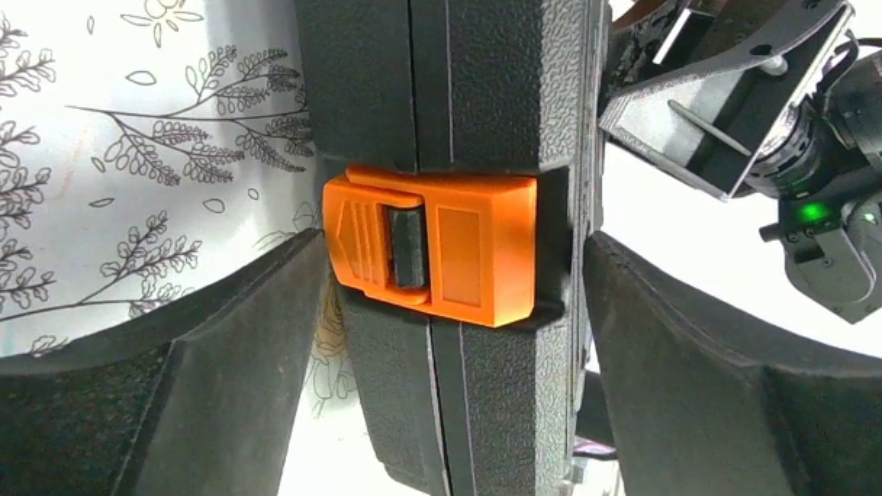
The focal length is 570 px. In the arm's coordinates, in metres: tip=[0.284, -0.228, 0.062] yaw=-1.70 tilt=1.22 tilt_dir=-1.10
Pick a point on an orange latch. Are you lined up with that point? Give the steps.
Orange latch: pixel (480, 219)
Where the gripper would land if lowered straight down: (453, 240)
Offset right in the image: about -0.019 m (measured in the arm's xy plane; from this camera angle, the point appears right of the landing spot)
Offset up in the image: about 0.016 m
Image right, in the arm's axes = (cos(yaw), sin(yaw)) = (cos(-1.70), sin(-1.70)) = (-0.129, -0.992)
Image up, in the arm's axes = (-sin(yaw), cos(yaw)) = (0.992, -0.129)
Move = offset right * image right + offset up * image up = -0.019 * (-0.129, -0.992) + 0.016 * (0.992, -0.129) = (0.018, 0.017) m
Target = tip + move = (0.284, -0.228) + (0.018, 0.017) = (0.302, -0.211) m
Length of the move = sqrt(0.018^2 + 0.017^2) = 0.025 m
Lined up (within 0.02 m)? 0.025 >= 0.02, so no
